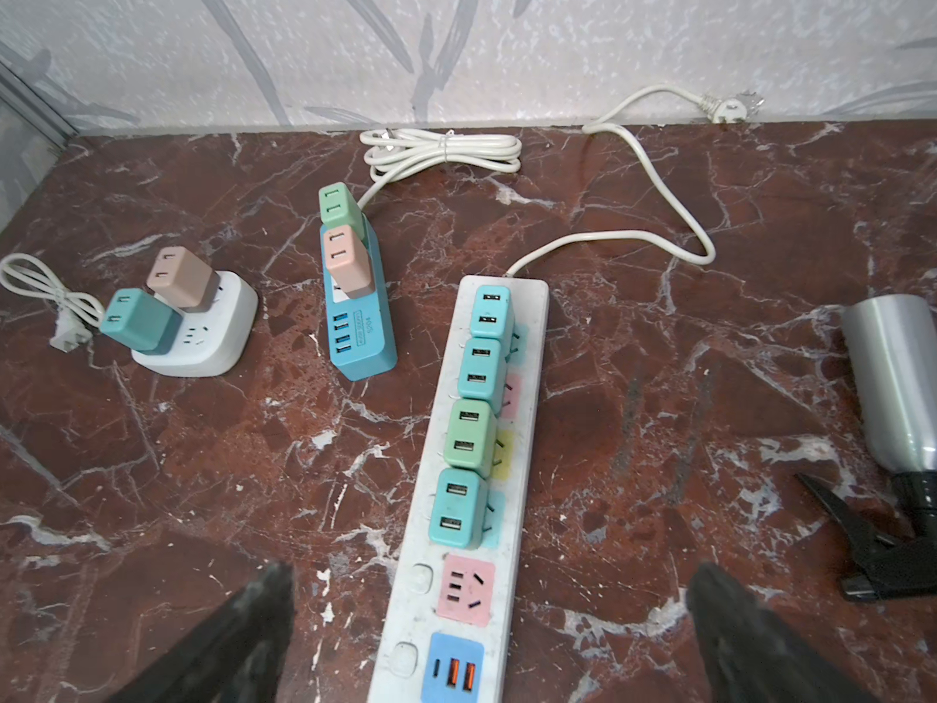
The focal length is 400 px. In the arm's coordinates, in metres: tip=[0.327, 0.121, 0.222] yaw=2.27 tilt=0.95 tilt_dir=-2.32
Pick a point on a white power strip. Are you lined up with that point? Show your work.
White power strip: at (402, 667)
Where the gripper would land, going straight down: (533, 574)
Gap right in the image ≈ -0.081 m
Gap up in the image ≈ -0.047 m
Image right, in the arm's axes = (cos(yaw), sin(yaw)) = (cos(2.27), sin(2.27)) = (-0.644, 0.765)
Image up, in the arm's axes = (-sin(yaw), cos(yaw)) = (-0.765, -0.644)
Move = gap right × image right + gap up × image up = -0.081 × (-0.644, 0.765) + (-0.047) × (-0.765, -0.644) = (0.088, -0.032) m
Goal = tip + move = (0.327, 0.121) + (0.088, -0.032) = (0.415, 0.089) m
Length of the move = √(0.088² + (-0.032)²) = 0.094 m
Lined up (within 0.02 m)? 0.094 ≥ 0.02, so no
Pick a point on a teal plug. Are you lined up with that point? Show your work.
Teal plug: at (140, 323)
Where the gripper would land, going straight down: (533, 574)
Gap right in the image ≈ -0.323 m
Gap up in the image ≈ 0.181 m
Image right, in the arm's axes = (cos(yaw), sin(yaw)) = (cos(2.27), sin(2.27)) = (-0.644, 0.765)
Image up, in the arm's axes = (-sin(yaw), cos(yaw)) = (-0.765, -0.644)
Move = gap right × image right + gap up × image up = -0.323 × (-0.644, 0.765) + 0.181 × (-0.765, -0.644) = (0.070, -0.364) m
Goal = tip + move = (0.327, 0.121) + (0.070, -0.364) = (0.397, -0.243) m
Length of the move = √(0.070² + (-0.364)²) = 0.371 m
Lined up (within 0.02 m)? 0.371 ≥ 0.02, so no
